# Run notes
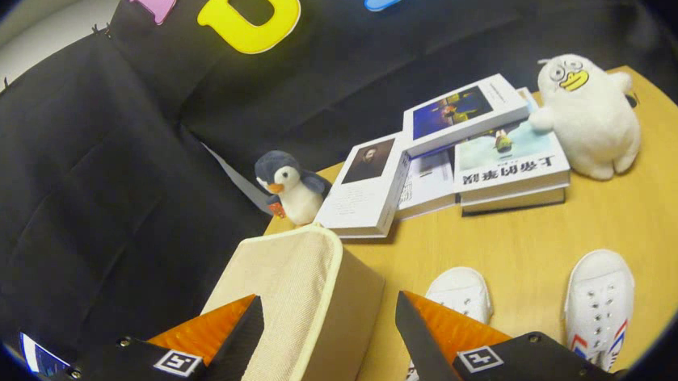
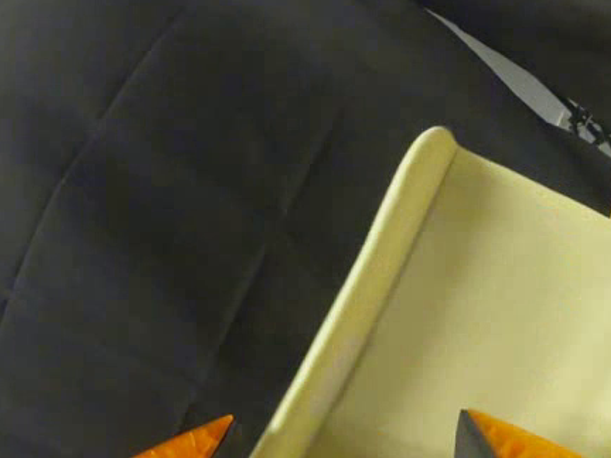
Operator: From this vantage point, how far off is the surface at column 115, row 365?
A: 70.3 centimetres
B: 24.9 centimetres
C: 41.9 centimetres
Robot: A
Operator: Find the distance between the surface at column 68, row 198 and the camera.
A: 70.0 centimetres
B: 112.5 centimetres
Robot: A
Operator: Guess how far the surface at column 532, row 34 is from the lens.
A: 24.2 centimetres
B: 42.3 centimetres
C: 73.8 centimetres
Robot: C
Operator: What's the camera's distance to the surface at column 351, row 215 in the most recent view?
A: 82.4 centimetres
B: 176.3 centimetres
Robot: A
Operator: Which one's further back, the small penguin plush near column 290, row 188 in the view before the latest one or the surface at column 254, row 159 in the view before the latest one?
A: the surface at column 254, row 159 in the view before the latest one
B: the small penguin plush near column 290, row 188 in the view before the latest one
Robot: A
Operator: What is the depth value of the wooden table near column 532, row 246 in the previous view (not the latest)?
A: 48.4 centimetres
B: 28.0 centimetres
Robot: B
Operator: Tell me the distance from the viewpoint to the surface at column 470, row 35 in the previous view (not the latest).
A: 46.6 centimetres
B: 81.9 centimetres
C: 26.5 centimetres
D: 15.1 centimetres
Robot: A
